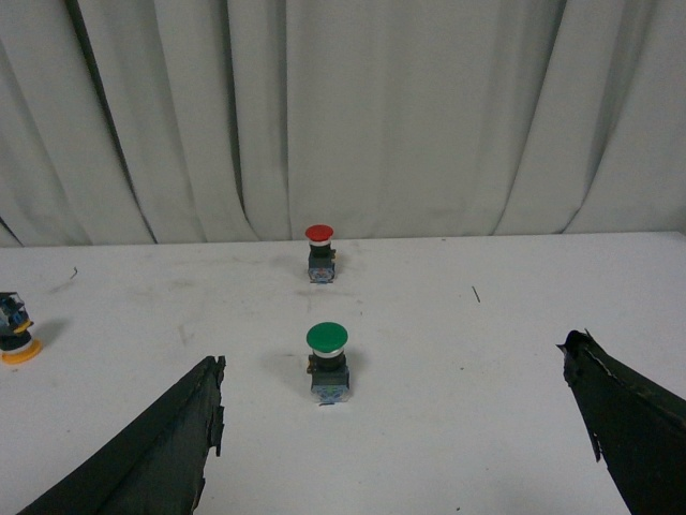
How much greater is the camera distance to the surface at (x=163, y=167) than to the surface at (x=98, y=402)? A rough figure will do.
190 millimetres

Estimate the distance from the camera to the surface at (x=407, y=109). A rough figure will do.
572 millimetres

Please determine how far apart the surface at (x=147, y=194) and the surface at (x=98, y=402) are. A rough figure will do.
329 millimetres

What's the distance from my viewpoint to the surface at (x=409, y=264)? A rough figure will do.
633 millimetres

What depth would a depth sensor at the camera report for the surface at (x=636, y=108)? A rough figure will do.
561 millimetres

